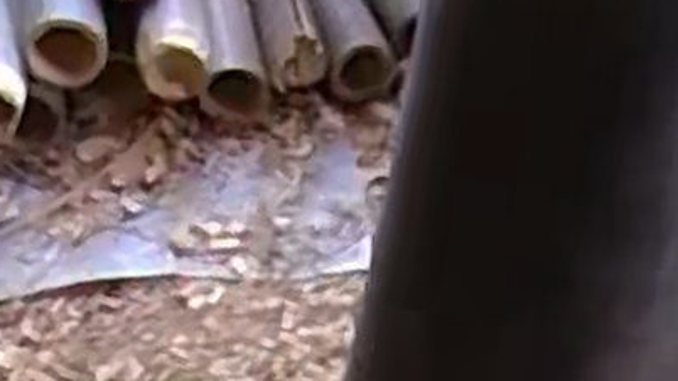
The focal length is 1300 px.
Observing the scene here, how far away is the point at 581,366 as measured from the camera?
19.3cm

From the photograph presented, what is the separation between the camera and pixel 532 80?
20.4cm

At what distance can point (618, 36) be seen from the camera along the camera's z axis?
192 millimetres

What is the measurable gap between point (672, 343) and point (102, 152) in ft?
2.873

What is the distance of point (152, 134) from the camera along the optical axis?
104.7 centimetres

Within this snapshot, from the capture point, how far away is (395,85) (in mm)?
1092

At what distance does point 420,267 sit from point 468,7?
43mm

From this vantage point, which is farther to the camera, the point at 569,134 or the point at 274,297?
the point at 274,297

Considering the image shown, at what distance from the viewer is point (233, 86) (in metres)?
1.071

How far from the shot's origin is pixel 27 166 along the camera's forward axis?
1.023 metres

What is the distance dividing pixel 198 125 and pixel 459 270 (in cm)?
86.7

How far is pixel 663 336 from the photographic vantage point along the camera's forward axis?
0.634 feet

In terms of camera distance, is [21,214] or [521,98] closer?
[521,98]

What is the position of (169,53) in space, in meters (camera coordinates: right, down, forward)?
(-0.134, -0.109, 1.032)

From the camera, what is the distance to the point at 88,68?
100.9 cm

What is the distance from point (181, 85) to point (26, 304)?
24.0 centimetres

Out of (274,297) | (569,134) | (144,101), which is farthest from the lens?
(144,101)

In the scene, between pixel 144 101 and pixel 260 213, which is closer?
pixel 260 213

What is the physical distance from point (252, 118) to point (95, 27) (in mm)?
150

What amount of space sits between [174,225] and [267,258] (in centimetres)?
8.0

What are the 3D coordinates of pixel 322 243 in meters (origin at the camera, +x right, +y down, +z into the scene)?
(-0.011, 0.039, 0.953)

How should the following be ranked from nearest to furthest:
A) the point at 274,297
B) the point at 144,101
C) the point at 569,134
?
the point at 569,134
the point at 274,297
the point at 144,101

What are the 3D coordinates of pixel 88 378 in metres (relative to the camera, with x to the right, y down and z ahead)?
(-0.162, 0.122, 0.861)
